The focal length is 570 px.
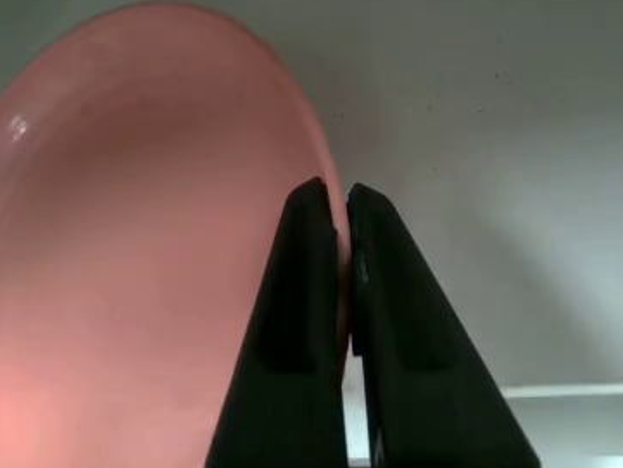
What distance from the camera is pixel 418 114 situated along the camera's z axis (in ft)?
0.627

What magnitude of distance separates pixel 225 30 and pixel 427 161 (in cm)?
8.0

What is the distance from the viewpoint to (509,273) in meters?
0.166

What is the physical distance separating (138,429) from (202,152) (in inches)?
3.20

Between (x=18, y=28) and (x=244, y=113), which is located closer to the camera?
(x=244, y=113)

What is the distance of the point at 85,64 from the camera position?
0.561 feet

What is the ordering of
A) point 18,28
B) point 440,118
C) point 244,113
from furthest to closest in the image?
point 18,28 → point 440,118 → point 244,113

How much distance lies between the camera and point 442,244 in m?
0.175

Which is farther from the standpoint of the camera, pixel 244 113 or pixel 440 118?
pixel 440 118

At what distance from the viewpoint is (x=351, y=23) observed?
0.212 m

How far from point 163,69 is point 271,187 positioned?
0.050 metres

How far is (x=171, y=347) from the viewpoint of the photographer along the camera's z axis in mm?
162

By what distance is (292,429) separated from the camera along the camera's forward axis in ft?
0.240

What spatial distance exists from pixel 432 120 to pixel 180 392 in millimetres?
119

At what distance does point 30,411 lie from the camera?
0.171 meters

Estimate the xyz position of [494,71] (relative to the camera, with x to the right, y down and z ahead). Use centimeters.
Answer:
(6.2, -5.5, 18.8)

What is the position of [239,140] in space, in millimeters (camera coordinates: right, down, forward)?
(-20, -25, 152)

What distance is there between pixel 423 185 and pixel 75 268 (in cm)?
11.6

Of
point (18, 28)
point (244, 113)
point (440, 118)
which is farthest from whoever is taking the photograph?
point (18, 28)

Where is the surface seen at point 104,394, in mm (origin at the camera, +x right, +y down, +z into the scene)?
(-62, 48, 166)

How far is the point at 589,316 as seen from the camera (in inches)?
6.19

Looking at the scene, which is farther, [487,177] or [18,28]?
[18,28]

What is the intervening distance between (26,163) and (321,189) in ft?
0.401
